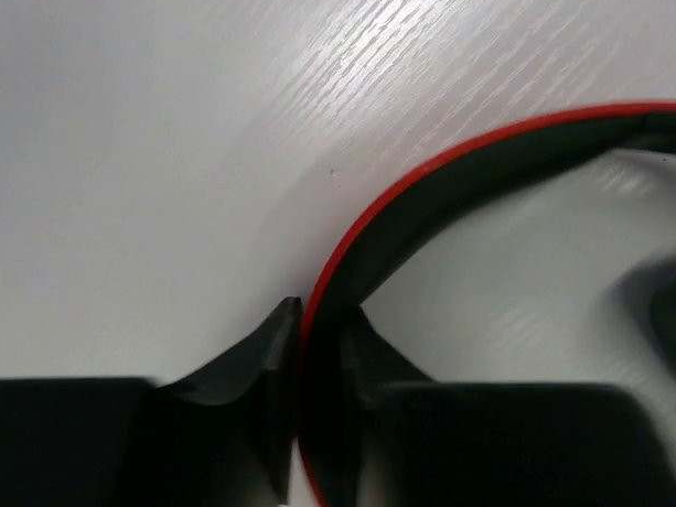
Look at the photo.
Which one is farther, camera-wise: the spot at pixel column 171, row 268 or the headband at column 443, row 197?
spot at pixel column 171, row 268
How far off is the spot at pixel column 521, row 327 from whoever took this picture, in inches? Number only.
5.7
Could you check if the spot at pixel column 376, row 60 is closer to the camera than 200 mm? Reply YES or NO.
YES.
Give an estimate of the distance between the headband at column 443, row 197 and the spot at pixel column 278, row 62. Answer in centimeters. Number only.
6.6
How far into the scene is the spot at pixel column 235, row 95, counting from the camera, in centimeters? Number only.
13.5
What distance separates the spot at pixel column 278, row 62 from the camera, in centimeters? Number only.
13.2
